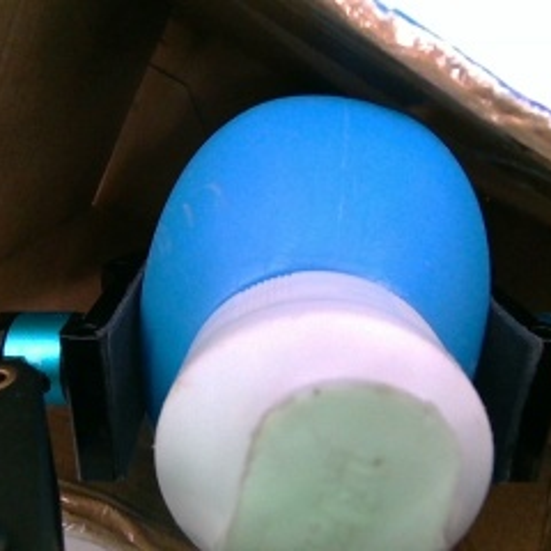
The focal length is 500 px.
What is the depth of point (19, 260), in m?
0.155
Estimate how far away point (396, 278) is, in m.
0.076
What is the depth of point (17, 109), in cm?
11.4
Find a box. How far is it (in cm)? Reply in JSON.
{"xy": [30, 109], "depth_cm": 12.1}
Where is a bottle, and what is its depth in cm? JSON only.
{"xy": [347, 193], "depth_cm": 7.8}
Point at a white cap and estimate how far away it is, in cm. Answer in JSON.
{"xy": [324, 432], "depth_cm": 5.2}
